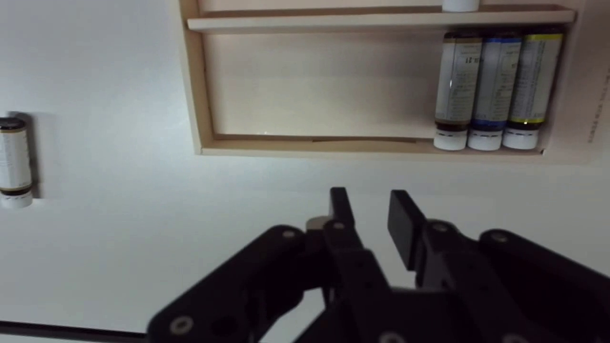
Check: the spot at x=96, y=179 nearer than 20cm to camera? (Y/N)
=> N
Could you estimate how far the spot at x=289, y=196 is from the camera, in cm?
=> 30.3cm
What's the distance to the spot at x=323, y=96 from the camera position, in cm?
=> 26.6cm
Depth of the spot at x=476, y=212 from the viewer, in cm?
=> 29.5cm
How far is the spot at x=133, y=206 from me, looking through this camera, in cm?
=> 32.1cm
The spot at x=310, y=198 is how far from the camera, in cm?
=> 30.3cm
Let me know the depth of the spot at x=226, y=246. In cm, please.
=> 32.9cm
